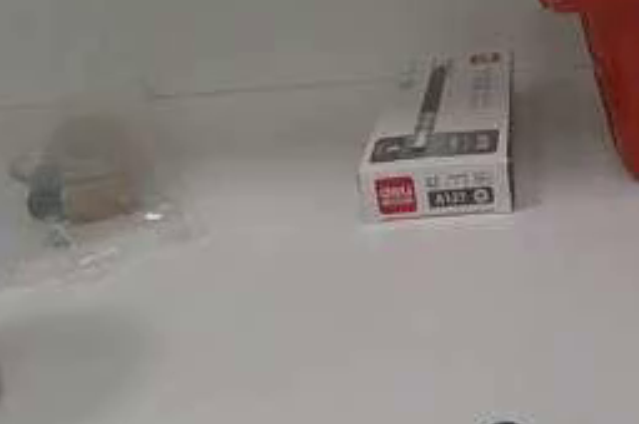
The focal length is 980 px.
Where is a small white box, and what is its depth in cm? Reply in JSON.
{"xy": [438, 155], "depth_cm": 37.4}
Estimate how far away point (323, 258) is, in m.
0.358
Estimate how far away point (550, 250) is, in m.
0.343
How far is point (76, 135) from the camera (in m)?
0.468
